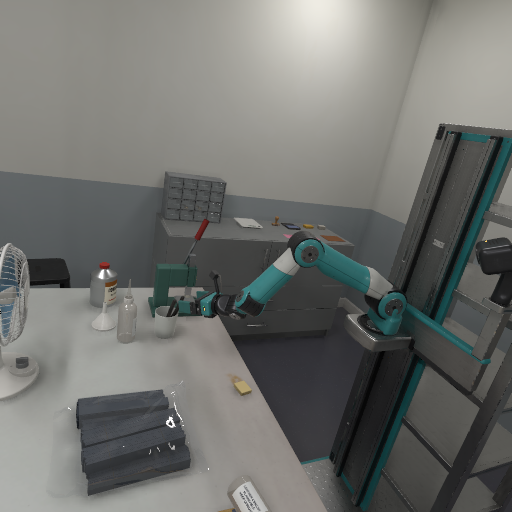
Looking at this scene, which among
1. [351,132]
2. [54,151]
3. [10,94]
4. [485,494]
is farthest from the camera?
[351,132]

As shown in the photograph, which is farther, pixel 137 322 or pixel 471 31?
pixel 471 31

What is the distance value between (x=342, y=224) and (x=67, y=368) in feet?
8.696

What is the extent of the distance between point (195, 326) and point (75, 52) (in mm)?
1775

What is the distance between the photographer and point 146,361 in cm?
124.1

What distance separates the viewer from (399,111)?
3.110 metres

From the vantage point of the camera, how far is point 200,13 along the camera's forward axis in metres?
2.304

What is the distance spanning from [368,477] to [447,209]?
108.6 cm

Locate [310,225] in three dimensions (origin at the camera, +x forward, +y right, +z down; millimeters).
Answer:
(3064, 446, -250)

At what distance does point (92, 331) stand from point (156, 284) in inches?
11.45

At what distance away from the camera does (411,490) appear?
1386mm

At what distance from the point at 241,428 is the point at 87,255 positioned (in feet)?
6.520

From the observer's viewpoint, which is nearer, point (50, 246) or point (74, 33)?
point (74, 33)

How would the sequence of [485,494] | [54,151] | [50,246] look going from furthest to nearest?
[50,246], [54,151], [485,494]

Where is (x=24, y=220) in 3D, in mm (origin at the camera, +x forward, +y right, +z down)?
(2376, -1471, -226)

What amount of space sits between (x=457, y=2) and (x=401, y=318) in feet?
8.641

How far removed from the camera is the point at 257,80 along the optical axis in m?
2.585

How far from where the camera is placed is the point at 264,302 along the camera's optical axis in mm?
1140

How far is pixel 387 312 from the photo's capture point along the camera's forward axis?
3.950 ft

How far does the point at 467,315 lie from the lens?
8.259 feet

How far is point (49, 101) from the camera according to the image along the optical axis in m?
2.188

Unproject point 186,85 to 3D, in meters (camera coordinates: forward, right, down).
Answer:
(2.429, -0.451, -1.107)

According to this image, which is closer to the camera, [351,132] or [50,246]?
[50,246]
